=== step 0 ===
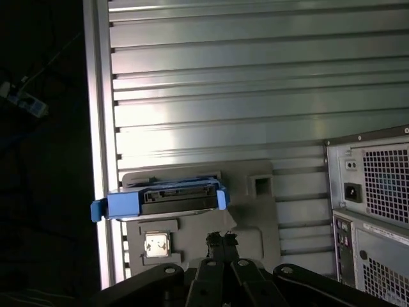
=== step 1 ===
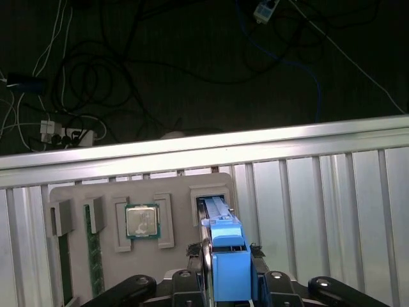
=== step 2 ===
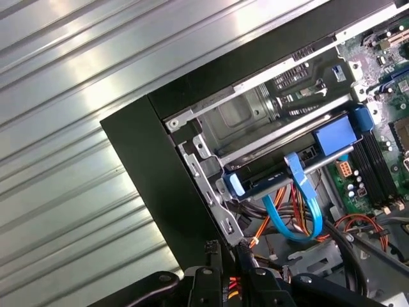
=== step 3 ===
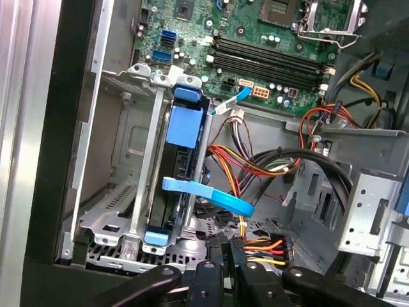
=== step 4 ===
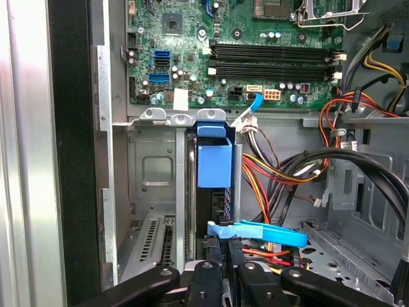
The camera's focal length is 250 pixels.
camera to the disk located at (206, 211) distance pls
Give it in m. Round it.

about 0.16 m

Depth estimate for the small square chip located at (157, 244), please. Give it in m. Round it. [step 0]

about 0.35 m

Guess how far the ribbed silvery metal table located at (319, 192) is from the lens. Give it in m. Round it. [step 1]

about 0.29 m

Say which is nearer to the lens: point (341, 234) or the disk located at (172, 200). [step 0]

the disk located at (172, 200)

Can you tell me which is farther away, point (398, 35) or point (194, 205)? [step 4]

point (398, 35)

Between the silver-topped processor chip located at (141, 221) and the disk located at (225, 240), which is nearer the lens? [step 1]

the disk

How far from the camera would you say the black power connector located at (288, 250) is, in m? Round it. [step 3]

about 0.17 m

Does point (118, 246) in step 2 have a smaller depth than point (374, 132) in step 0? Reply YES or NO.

NO

